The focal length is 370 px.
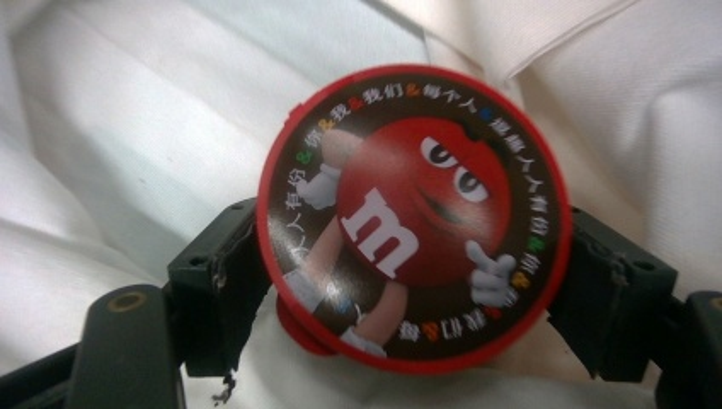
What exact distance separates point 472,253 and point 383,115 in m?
0.033

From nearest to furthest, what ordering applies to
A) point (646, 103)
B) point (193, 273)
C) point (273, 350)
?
point (193, 273) < point (646, 103) < point (273, 350)

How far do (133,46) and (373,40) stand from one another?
0.105m

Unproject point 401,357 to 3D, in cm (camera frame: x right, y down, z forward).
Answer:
(0.8, 2.8, 6.8)

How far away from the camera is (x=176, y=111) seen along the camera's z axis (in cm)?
15.6

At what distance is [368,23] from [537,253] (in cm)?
13.1

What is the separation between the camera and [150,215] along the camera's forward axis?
0.146 metres

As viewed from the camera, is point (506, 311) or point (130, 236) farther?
point (130, 236)

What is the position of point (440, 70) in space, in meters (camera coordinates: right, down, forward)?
(0.018, -0.029, 0.081)

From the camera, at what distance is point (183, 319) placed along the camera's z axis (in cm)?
7.0

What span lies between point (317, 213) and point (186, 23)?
0.143m

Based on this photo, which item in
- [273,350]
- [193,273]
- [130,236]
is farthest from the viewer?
[130,236]

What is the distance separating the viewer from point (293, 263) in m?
0.070

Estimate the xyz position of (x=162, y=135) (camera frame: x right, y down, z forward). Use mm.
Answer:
(-82, -29, 154)

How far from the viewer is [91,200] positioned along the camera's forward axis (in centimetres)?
14.6

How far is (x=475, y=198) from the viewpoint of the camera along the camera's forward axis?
0.241 ft

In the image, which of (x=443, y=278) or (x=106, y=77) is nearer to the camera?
(x=443, y=278)

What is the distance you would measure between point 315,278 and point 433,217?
2.5cm

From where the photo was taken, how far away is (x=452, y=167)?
0.075m

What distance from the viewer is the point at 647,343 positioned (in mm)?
67

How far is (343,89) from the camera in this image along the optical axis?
0.078 meters

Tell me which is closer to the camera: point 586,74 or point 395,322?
point 395,322
